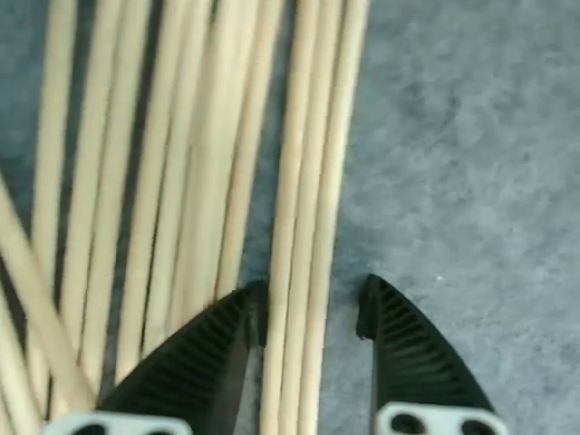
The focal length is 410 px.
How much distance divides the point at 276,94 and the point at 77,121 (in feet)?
0.17

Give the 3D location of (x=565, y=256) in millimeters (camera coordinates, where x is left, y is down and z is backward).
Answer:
(-88, 13, -136)

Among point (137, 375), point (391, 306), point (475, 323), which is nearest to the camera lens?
point (137, 375)

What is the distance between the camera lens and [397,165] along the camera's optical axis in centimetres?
12.0

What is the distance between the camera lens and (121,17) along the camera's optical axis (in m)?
0.10

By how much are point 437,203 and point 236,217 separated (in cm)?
6.0

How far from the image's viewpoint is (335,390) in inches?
4.94

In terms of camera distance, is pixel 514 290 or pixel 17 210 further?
pixel 514 290

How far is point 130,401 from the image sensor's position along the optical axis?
7.8 centimetres

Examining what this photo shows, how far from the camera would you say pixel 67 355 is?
4.11 inches

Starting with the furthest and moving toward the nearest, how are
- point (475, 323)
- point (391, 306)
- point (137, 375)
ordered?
point (475, 323), point (391, 306), point (137, 375)

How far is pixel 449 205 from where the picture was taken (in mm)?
125

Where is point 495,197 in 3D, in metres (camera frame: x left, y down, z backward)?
(-0.061, -0.006, -0.128)

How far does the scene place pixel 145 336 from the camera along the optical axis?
11.1 centimetres

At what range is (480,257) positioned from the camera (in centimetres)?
12.9

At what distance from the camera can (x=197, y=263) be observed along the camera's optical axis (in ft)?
0.36

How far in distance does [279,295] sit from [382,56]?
7.3 cm

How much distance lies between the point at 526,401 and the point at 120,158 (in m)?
0.15

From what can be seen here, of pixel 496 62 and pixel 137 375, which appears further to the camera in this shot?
pixel 496 62

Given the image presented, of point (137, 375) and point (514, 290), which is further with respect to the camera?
point (514, 290)

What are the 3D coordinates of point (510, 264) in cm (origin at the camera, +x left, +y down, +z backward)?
(-6.8, 1.5, -13.2)

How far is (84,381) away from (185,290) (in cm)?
3.4

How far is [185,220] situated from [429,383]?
71 mm
